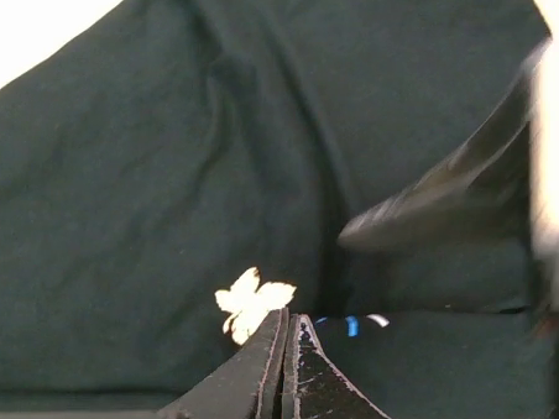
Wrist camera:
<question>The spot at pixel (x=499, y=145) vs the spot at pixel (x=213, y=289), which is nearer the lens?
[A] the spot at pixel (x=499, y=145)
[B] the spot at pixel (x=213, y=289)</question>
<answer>A</answer>
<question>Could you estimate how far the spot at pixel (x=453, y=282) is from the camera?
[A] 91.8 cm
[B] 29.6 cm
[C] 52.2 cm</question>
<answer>B</answer>
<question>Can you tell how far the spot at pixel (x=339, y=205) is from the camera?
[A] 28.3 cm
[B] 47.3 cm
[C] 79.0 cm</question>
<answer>A</answer>
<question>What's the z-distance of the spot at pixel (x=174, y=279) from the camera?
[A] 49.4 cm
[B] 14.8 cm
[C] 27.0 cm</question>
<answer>C</answer>
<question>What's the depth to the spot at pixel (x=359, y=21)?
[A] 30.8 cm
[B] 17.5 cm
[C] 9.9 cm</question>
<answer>A</answer>
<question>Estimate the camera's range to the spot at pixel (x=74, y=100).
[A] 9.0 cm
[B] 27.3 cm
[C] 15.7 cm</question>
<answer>B</answer>
